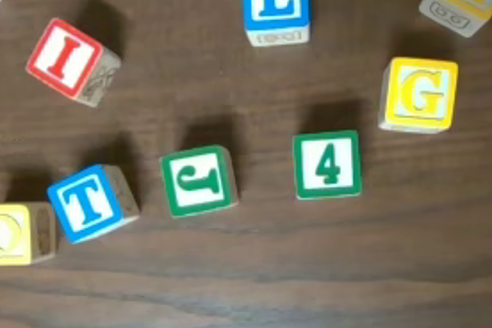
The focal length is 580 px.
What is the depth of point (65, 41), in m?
0.278
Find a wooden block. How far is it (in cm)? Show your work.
Pixel: (73, 65)
Edge pixels: (39, 43), (110, 85)
Size in the image = √((110 - 39)² + (85 - 43)²) = 82 px
True size ≈ 3.9 cm
Distance = focal length · true size / size in the image = 580 · 3.9 / 82 = 27.6 cm
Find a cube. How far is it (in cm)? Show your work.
Pixel: (93, 202)
Edge pixels: (59, 218), (128, 187)
Size in the image = √((128 - 59)² + (218 - 187)²) = 76 px
True size ≈ 3.6 cm
Distance = focal length · true size / size in the image = 580 · 3.6 / 76 = 27.5 cm
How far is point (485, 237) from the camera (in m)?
0.294
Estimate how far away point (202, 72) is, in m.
0.303
